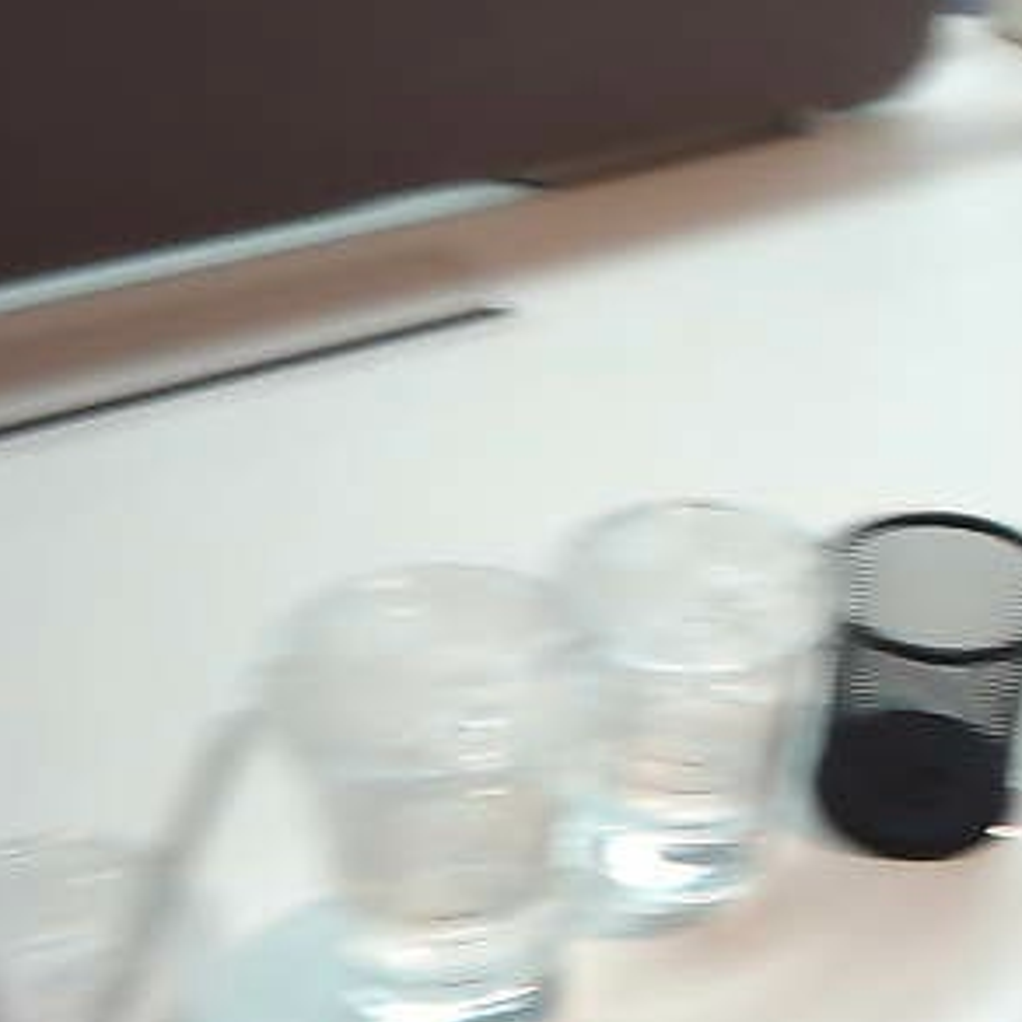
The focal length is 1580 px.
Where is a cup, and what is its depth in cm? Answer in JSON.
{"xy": [698, 600], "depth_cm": 50.6}
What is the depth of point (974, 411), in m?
0.85
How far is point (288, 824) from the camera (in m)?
0.60
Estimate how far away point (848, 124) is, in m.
1.16
